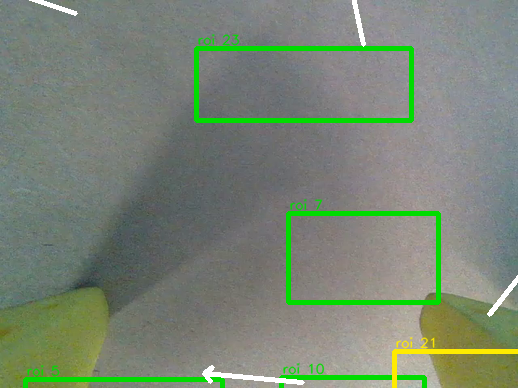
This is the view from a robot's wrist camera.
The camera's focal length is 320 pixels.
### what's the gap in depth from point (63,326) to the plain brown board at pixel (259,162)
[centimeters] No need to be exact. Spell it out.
six centimetres

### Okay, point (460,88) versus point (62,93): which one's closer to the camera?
point (62,93)

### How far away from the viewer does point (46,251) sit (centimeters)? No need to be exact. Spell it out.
nine centimetres

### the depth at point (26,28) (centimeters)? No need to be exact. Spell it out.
nine centimetres

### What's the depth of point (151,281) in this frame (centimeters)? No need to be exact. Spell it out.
eleven centimetres

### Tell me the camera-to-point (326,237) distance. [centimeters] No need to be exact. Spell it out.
fifteen centimetres

